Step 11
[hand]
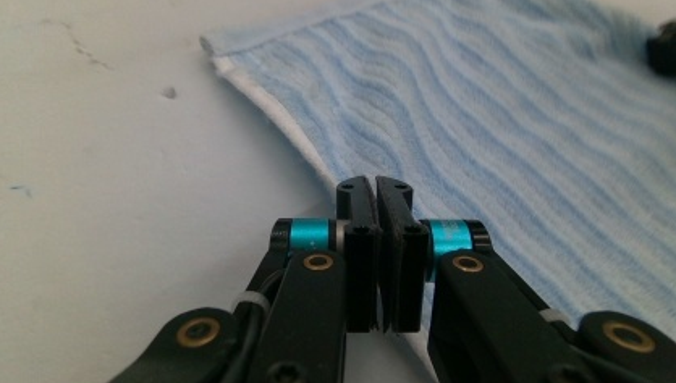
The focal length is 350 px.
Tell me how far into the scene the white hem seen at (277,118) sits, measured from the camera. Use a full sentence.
The depth of the white hem seen at (277,118) is 0.137 metres.
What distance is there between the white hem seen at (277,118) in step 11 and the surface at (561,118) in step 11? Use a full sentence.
The Euclidean distance from the white hem seen at (277,118) in step 11 to the surface at (561,118) in step 11 measures 0.141 metres.
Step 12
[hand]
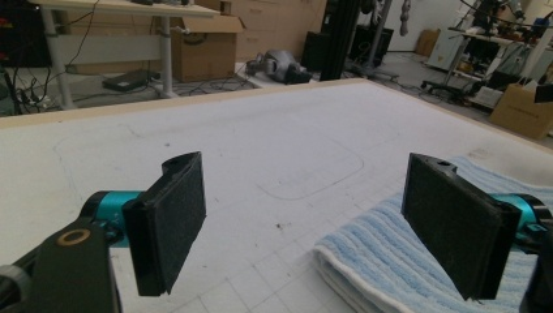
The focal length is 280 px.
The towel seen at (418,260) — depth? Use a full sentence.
The distance from the camera to the towel seen at (418,260) is 0.215 metres.
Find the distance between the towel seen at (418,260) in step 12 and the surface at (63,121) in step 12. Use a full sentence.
Measured point to point, the towel seen at (418,260) in step 12 and the surface at (63,121) in step 12 are 0.374 metres apart.
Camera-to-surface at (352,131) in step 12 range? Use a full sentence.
The scene depth at the surface at (352,131) in step 12 is 0.410 metres.
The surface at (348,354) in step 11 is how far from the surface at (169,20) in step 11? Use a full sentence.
In the real scene, the surface at (169,20) in step 11 and the surface at (348,354) in step 11 are separated by 0.168 metres, point to point.
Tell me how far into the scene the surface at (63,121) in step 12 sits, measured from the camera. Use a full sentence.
The image puts the surface at (63,121) in step 12 at a depth of 0.309 metres.
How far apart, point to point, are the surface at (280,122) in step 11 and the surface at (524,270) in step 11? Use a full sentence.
The surface at (280,122) in step 11 and the surface at (524,270) in step 11 sit about 0.104 metres from each other.
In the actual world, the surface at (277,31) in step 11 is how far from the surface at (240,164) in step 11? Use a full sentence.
Taking depth into account, the surface at (277,31) in step 11 and the surface at (240,164) in step 11 are 0.085 metres apart.
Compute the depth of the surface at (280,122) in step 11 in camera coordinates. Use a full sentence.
The range from the camera to the surface at (280,122) in step 11 is 0.136 metres.
